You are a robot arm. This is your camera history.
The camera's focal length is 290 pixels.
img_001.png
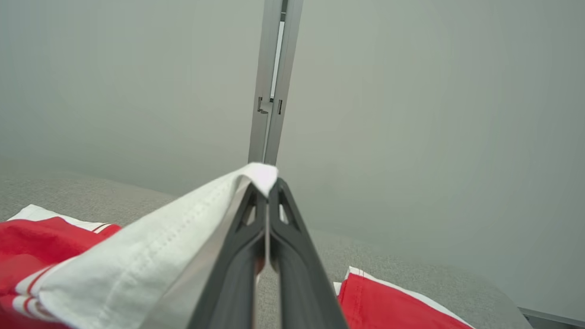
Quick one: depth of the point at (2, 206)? Approximately 349 mm
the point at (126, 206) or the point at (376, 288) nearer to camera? The point at (376, 288)
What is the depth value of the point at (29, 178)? Approximately 419 mm
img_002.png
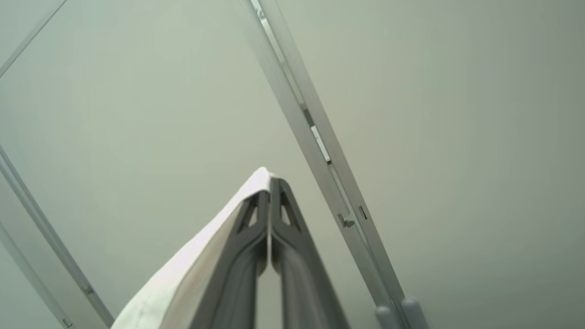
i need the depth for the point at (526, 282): Approximately 576 mm
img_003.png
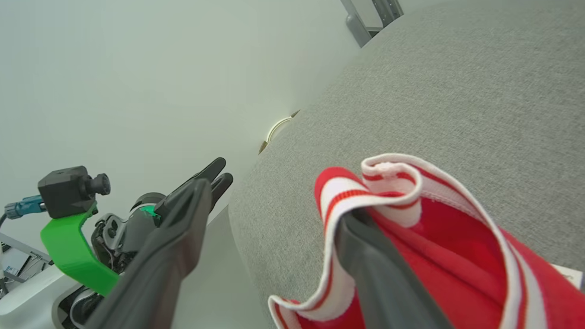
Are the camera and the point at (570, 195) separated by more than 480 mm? No
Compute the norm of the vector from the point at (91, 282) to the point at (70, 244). Approximately 35 mm
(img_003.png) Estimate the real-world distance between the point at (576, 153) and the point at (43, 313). Approximately 467 mm
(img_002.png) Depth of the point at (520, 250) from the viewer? Approximately 557 mm
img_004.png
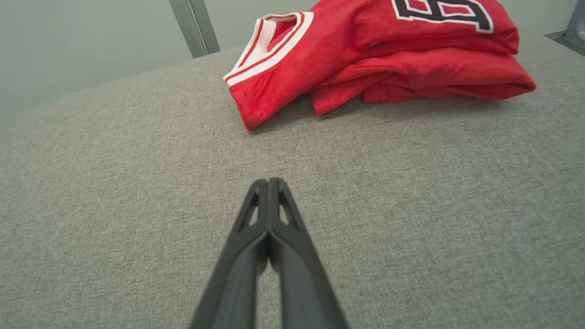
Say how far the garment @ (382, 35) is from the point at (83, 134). Approximately 305 mm
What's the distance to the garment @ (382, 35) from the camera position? Approximately 213 mm
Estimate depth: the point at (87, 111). Approximately 337 mm
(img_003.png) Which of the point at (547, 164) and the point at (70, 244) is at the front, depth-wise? The point at (70, 244)
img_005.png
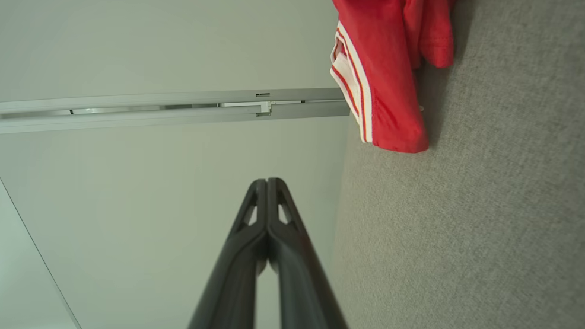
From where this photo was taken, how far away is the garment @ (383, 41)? Approximately 182 mm
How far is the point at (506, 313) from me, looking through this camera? Approximately 163 mm
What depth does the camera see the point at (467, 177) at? Approximately 185 mm
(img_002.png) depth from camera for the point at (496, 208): Approximately 541 mm
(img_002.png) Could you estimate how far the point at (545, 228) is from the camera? Approximately 532 mm
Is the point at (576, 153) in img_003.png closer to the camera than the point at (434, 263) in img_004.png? No
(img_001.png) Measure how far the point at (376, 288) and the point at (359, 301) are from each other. Approximately 31 mm
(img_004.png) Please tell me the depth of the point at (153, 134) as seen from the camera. Approximately 268 mm
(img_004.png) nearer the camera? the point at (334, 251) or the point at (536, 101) The point at (334, 251)
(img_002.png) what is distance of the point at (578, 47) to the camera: Approximately 429 mm
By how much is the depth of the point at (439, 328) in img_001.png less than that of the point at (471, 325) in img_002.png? 350 mm
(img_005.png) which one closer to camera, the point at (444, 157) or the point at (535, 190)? The point at (535, 190)
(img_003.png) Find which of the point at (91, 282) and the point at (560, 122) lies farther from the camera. The point at (560, 122)
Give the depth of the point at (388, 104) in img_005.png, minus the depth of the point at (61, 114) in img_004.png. -143 mm
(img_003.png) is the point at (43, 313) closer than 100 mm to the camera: No
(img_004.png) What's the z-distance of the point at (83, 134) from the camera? Approximately 293 mm
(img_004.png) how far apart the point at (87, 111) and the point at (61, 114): Approximately 49 mm
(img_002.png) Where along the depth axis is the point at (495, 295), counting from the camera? Approximately 600 mm
